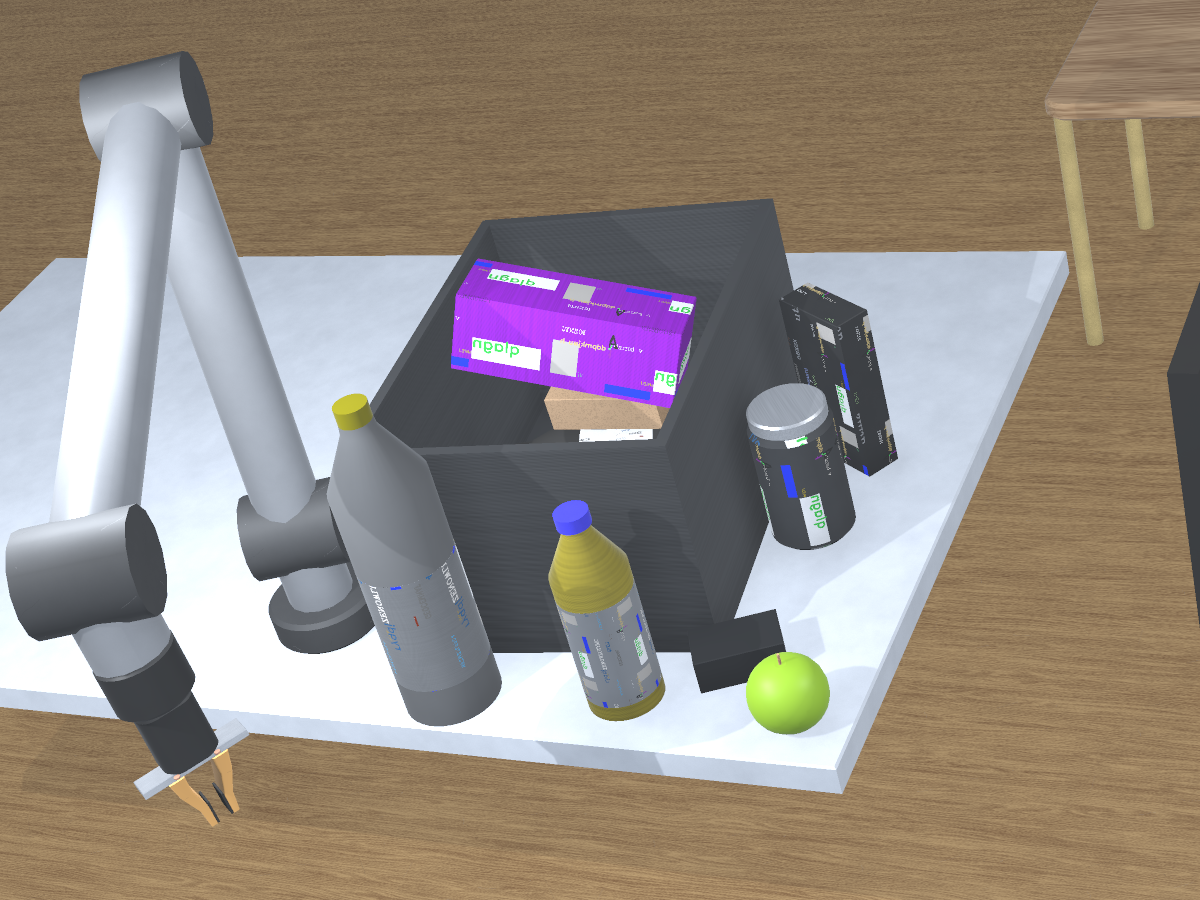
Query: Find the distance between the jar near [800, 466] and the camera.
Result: around 6.7 ft
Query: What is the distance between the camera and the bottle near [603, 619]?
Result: around 6.2 ft
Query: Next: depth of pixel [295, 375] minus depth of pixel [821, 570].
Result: around 1.7 ft
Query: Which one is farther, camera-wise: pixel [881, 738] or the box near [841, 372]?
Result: pixel [881, 738]
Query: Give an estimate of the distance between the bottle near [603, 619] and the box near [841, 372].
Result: around 1.2 ft
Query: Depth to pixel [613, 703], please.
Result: around 6.4 ft
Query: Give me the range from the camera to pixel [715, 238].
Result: around 7.3 ft
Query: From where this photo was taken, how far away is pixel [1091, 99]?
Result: around 12.0 ft
